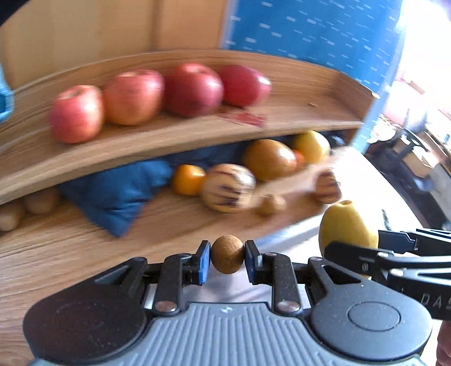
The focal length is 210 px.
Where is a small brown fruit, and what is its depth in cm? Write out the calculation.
Location: (227, 248)
Edge pixels: (227, 235), (227, 274)
Size in the image = 274 - 235 = 39 px
True size ~ 2.9 cm
Depth = focal length * true size / size in the image = 210 * 2.9 / 39 = 15.6 cm
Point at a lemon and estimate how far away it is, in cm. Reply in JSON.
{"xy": [310, 144], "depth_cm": 29.5}
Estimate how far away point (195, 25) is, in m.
0.21
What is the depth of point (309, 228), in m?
0.23
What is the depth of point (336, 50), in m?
0.32
